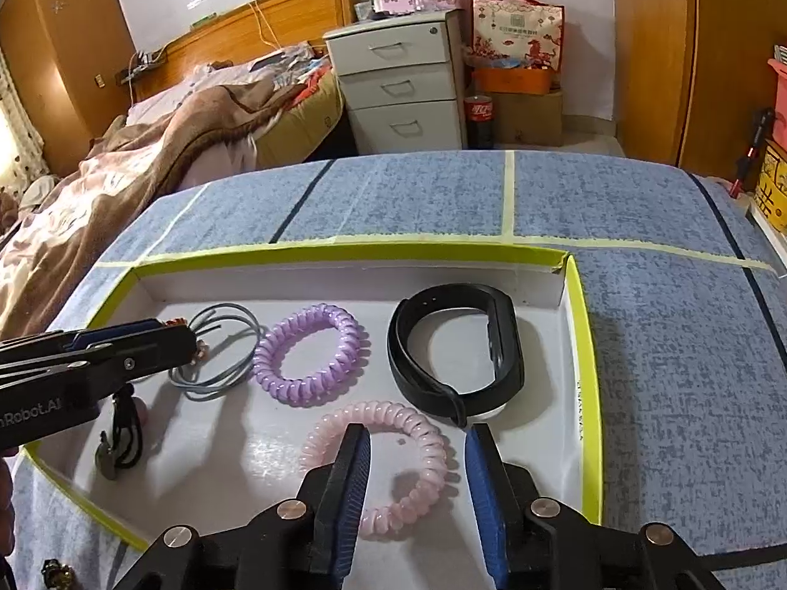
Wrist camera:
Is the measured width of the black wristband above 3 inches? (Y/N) N
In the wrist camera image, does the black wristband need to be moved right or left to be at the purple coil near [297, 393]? Left
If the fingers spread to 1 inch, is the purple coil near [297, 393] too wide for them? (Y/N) Y
